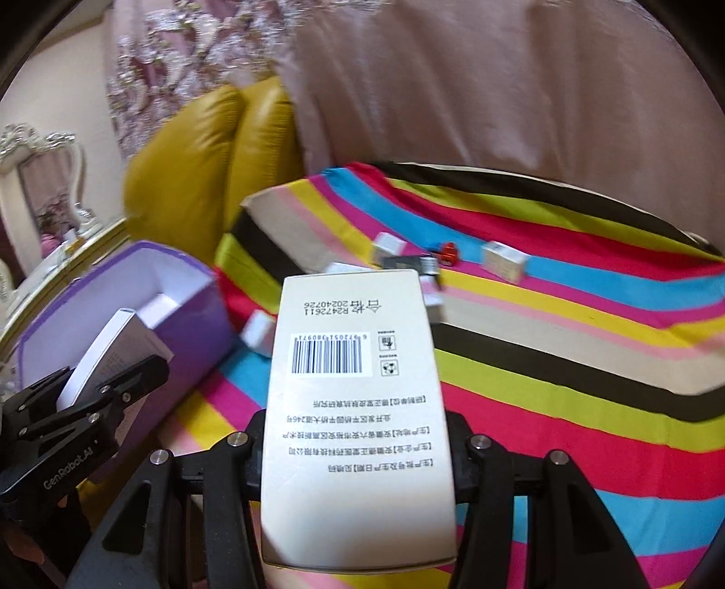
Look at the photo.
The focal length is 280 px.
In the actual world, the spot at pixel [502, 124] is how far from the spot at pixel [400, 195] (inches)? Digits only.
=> 9.1
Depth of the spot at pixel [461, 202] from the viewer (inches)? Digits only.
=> 17.6
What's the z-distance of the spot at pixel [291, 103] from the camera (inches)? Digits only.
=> 14.8
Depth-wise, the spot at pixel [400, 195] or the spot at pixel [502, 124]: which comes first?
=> spot at pixel [502, 124]
